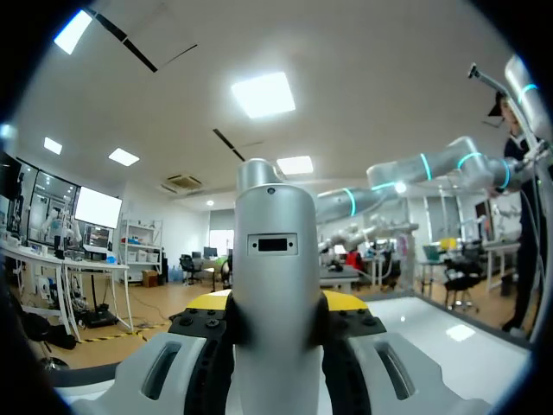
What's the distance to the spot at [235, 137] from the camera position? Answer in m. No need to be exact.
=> 2.57 m.
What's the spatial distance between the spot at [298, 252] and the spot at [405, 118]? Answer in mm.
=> 2882 mm.
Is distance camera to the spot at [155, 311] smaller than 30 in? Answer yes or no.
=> No.
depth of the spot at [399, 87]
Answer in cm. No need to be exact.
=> 142 cm.
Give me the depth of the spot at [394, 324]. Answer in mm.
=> 335 mm.
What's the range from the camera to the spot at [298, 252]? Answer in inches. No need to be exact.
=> 3 in.
